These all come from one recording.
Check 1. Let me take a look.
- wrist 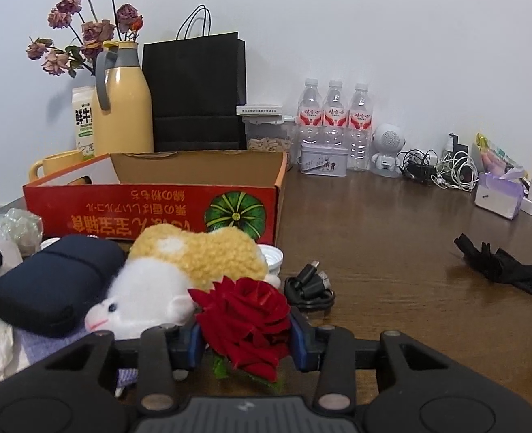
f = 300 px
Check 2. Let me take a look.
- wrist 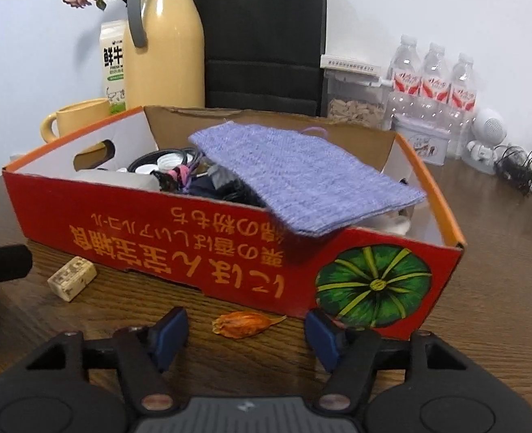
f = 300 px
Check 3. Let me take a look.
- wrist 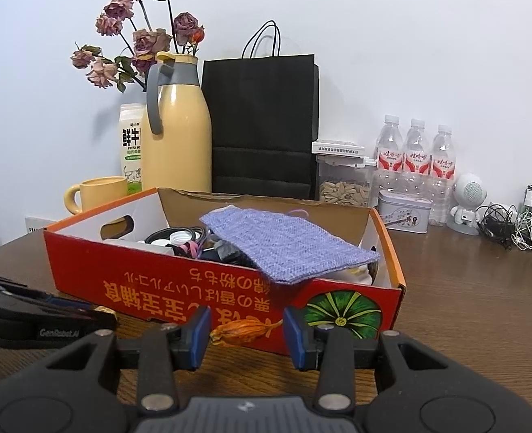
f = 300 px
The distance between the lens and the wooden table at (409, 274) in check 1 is 10.7 in.
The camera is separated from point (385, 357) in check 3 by 2.9 in.
